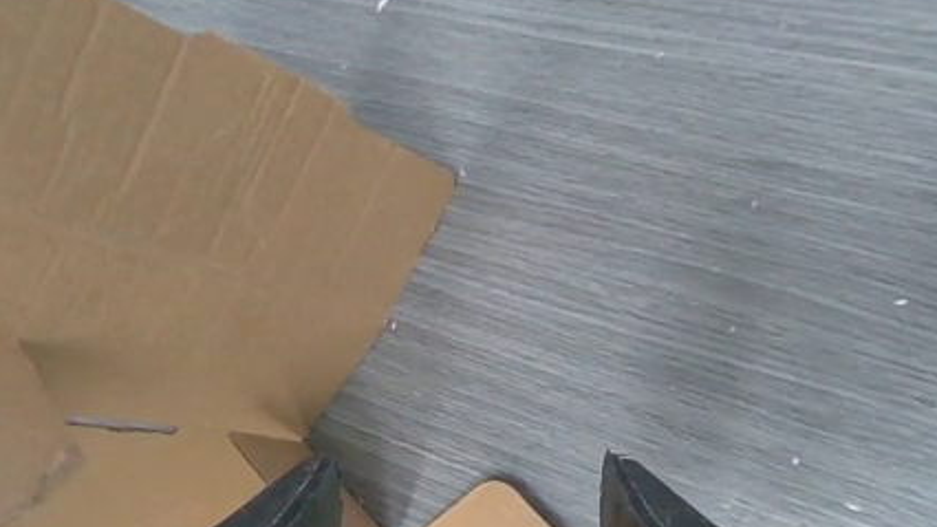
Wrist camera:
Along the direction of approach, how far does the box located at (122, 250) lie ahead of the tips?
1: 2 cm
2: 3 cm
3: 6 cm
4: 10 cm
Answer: 4
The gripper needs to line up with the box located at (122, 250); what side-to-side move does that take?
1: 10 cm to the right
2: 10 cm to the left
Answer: 2
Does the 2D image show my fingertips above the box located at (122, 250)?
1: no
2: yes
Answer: 1
